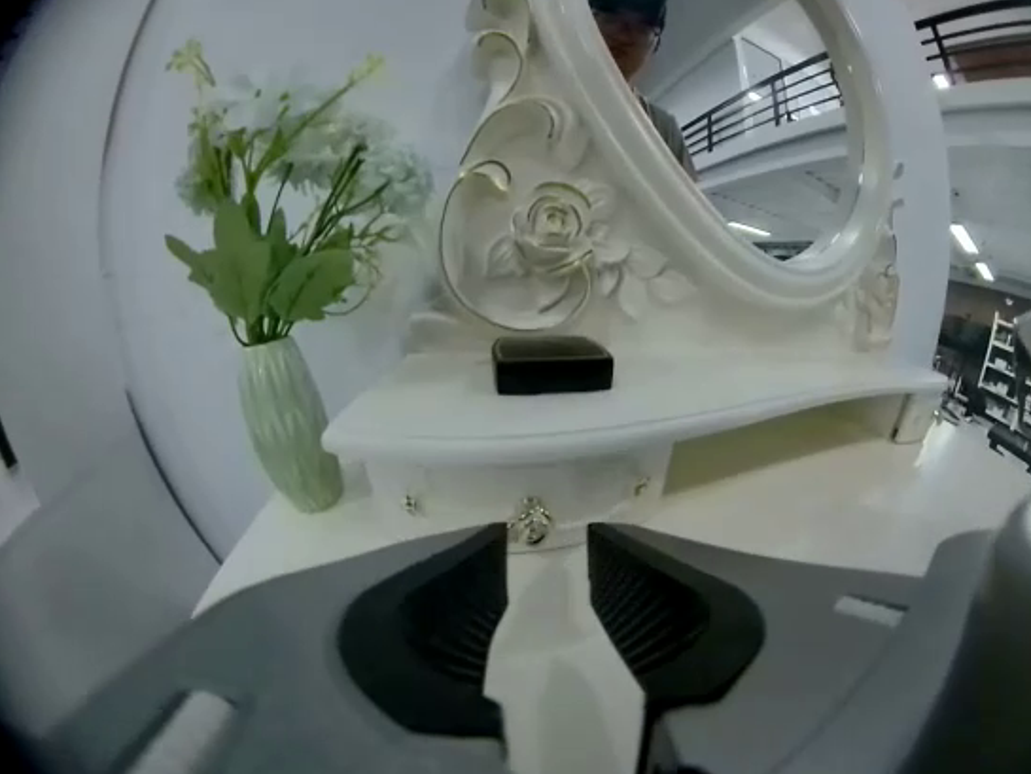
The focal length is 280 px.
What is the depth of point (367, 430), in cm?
11.6
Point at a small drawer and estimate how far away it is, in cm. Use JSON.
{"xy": [490, 481], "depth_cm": 13.1}
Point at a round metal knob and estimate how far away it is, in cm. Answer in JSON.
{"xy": [532, 521], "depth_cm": 14.5}
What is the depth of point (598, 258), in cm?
21.4
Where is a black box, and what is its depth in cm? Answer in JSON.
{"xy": [551, 362], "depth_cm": 14.7}
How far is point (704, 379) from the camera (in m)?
0.183
